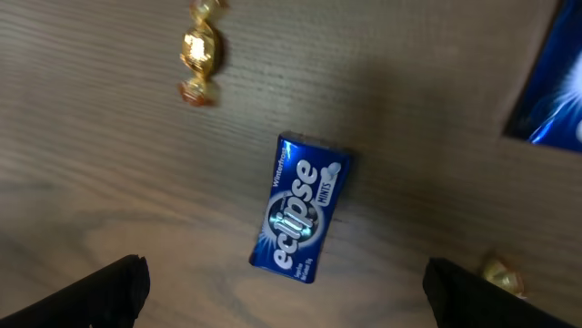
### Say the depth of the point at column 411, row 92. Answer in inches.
It's 6.0in away.

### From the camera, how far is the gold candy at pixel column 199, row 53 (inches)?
It's roughly 6.0in from the lens.

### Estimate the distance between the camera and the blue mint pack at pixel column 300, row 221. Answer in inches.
It's roughly 6.0in from the lens.

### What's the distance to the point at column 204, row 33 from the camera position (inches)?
Maybe 6.0in.

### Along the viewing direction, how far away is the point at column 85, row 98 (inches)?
7.2in, roughly.

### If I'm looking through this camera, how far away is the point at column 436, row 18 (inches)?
Close to 5.6in.

